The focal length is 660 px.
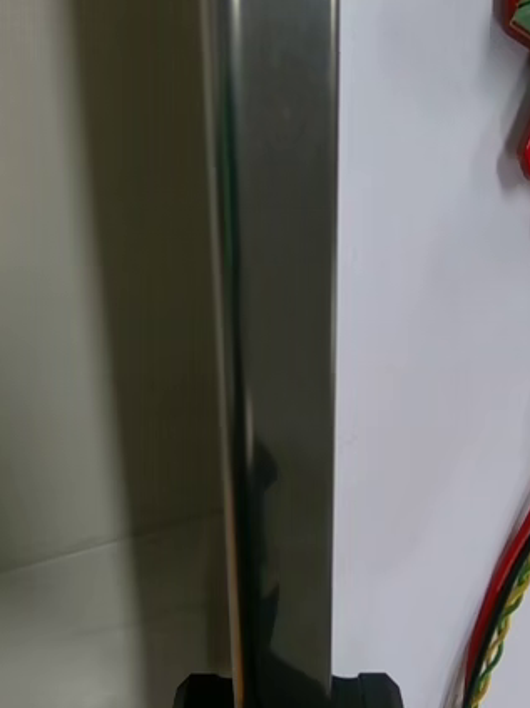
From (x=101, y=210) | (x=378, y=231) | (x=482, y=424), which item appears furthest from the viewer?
(x=482, y=424)

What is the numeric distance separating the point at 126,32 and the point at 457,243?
0.07 metres

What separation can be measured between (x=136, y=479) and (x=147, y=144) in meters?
0.05

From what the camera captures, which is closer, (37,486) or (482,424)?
(37,486)

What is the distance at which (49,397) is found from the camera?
3.62 inches

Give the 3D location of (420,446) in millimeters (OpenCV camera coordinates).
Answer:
(31, 18, 130)

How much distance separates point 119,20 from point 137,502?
0.07 meters

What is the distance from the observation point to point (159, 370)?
9.8cm

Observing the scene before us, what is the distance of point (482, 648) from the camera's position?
155 millimetres

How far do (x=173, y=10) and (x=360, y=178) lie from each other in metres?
0.04

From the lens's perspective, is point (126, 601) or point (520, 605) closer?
point (126, 601)

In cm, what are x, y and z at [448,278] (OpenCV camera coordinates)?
(3.4, -1.4, 12.2)

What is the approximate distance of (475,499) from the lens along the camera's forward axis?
0.464ft

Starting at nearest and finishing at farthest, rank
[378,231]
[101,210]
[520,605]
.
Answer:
1. [101,210]
2. [378,231]
3. [520,605]

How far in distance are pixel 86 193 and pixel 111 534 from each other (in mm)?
51

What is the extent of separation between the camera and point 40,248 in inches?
3.40

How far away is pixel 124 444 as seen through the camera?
9.9 centimetres

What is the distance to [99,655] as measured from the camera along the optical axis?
107 mm

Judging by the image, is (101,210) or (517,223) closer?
(101,210)

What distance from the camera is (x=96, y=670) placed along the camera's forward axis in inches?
4.23

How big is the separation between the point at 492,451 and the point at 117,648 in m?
0.08

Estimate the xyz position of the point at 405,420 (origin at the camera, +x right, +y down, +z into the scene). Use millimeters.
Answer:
(27, 13, 127)

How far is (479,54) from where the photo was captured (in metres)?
0.11
